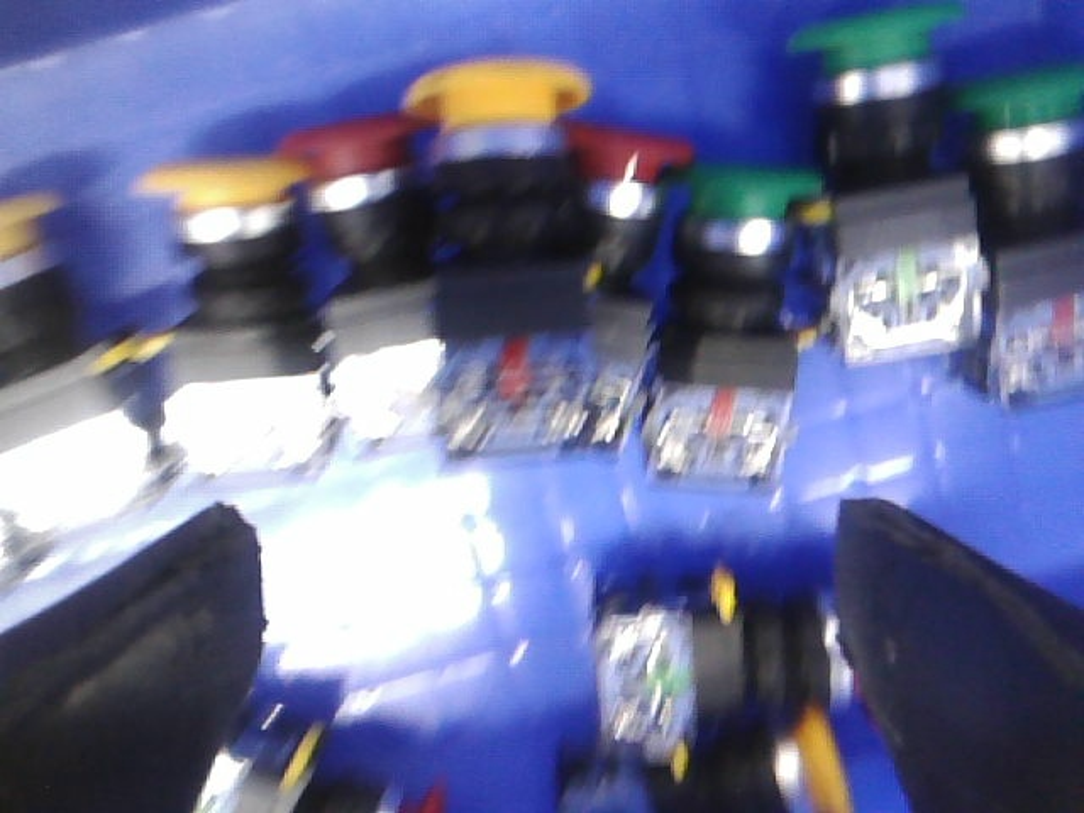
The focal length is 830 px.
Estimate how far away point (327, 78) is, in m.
0.21
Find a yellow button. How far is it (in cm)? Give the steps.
Position in the image: (483, 92)
Edge pixels: (404, 97), (590, 86)
Span in the image = √((590 − 404)² + (97 − 86)²) = 186 px
True span ≈ 3.9 cm
Distance from the camera = focal length × true span ÷ span in the image = 830 × 3.9 ÷ 186 = 17.4 cm
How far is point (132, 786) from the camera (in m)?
0.07
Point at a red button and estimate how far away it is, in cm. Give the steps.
Position in the image: (612, 153)
Edge pixels: (623, 178), (630, 131)
Span in the image = √((630 − 623)² + (178 − 131)²) = 48 px
True span ≈ 1.0 cm
Distance from the camera = focal length × true span ÷ span in the image = 830 × 1.0 ÷ 48 = 17.3 cm
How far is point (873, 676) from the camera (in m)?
0.09
